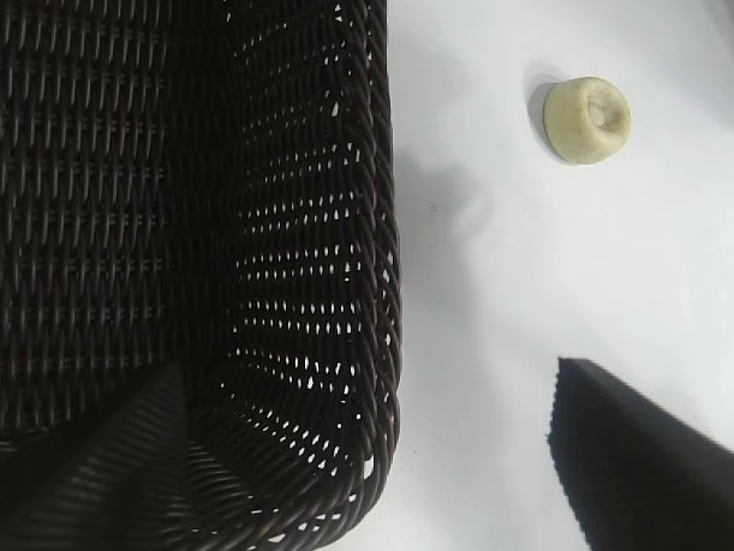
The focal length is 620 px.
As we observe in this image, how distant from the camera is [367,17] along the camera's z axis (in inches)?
11.02

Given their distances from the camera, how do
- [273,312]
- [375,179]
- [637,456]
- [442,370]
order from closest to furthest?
[637,456], [375,179], [273,312], [442,370]

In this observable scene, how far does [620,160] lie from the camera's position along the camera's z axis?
25.96 inches

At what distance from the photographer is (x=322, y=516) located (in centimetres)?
23.4

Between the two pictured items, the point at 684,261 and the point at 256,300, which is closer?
the point at 256,300

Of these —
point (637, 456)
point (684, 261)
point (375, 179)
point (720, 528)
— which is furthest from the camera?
point (684, 261)

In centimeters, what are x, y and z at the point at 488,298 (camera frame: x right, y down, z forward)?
(9.9, 1.9, 50.6)

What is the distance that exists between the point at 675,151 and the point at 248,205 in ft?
1.962

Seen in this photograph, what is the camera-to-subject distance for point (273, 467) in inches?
10.24

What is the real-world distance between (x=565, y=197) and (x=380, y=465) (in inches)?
16.48

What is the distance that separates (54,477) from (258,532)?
15.9 cm

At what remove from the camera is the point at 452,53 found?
544mm

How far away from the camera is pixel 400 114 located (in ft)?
1.620

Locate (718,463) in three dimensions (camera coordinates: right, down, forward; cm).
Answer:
(4.7, 2.5, 8.4)

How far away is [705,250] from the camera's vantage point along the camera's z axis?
2.325 ft

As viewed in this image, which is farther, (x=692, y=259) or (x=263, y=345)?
(x=692, y=259)

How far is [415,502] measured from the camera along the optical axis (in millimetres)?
419

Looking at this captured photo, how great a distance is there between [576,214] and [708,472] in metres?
0.545

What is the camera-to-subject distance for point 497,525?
1.499ft

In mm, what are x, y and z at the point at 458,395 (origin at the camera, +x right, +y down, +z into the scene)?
(68, 89, 463)

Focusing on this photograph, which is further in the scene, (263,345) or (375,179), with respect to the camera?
(263,345)

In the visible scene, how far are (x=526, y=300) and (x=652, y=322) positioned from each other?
0.187 metres

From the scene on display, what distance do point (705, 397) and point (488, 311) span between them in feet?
1.068
